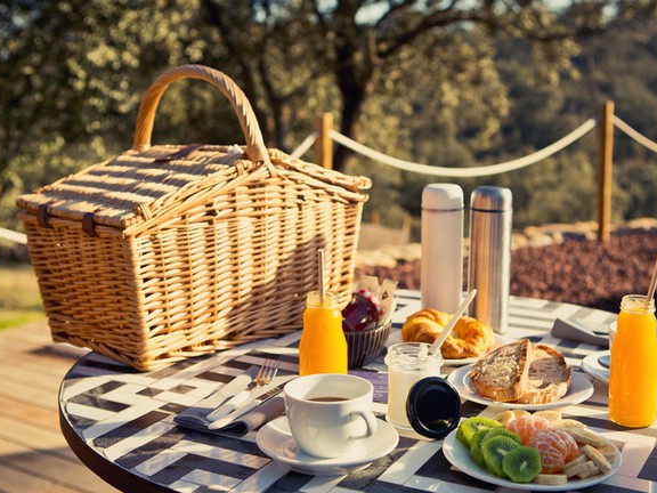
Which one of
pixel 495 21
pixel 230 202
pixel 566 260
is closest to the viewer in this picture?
pixel 230 202

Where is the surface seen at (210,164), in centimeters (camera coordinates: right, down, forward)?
(-23, -16, 153)

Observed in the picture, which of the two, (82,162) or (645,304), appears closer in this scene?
(645,304)

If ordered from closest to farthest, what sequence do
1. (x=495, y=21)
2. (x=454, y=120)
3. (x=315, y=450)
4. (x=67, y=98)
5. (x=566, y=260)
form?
(x=315, y=450) → (x=566, y=260) → (x=67, y=98) → (x=495, y=21) → (x=454, y=120)

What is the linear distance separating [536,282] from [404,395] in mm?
3722

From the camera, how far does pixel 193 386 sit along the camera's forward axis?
1.38 m

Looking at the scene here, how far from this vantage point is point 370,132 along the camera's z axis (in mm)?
11766

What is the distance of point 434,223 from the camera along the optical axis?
1678mm

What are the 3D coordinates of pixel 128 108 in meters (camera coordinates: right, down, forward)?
(-1.77, -1.22, 6.93)

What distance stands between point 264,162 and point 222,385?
0.45 metres

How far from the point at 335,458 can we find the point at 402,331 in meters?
0.56

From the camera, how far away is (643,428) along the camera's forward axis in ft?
3.79

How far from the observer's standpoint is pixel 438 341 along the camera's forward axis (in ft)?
3.96

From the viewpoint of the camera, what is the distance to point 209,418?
3.81 feet

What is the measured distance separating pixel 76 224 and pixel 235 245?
30 centimetres

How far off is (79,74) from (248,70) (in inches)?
123

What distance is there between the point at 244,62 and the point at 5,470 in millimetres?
7293

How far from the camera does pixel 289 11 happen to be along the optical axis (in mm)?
9797

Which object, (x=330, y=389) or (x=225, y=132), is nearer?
(x=330, y=389)

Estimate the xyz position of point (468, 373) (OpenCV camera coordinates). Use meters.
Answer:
(0.24, 0.22, 1.34)

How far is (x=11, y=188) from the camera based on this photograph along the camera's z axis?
27.6 ft

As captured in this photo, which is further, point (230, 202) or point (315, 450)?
point (230, 202)

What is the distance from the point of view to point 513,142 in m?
21.1
